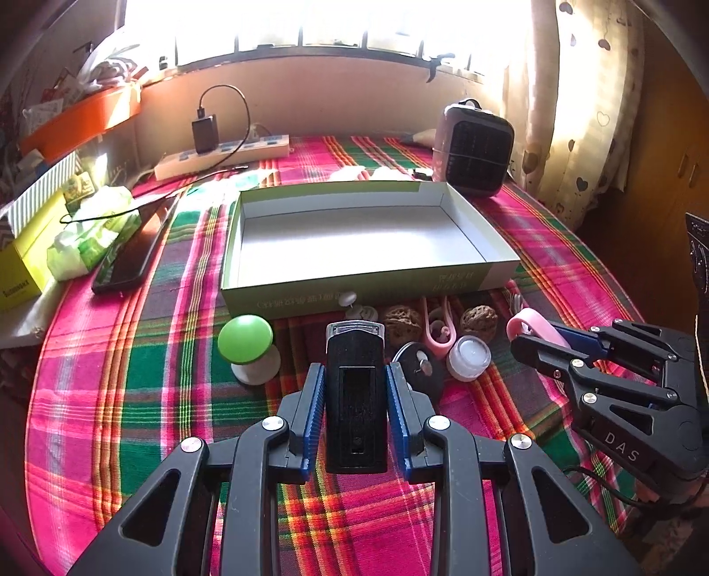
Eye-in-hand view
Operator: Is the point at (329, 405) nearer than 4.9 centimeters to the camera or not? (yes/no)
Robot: No
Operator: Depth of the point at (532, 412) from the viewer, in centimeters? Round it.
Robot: 15 centimeters
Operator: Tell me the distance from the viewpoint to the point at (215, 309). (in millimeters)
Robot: 192 millimeters
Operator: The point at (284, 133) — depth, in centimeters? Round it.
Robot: 51 centimeters
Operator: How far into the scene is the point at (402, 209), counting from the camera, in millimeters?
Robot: 303 millimeters
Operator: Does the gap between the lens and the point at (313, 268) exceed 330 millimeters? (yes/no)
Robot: No
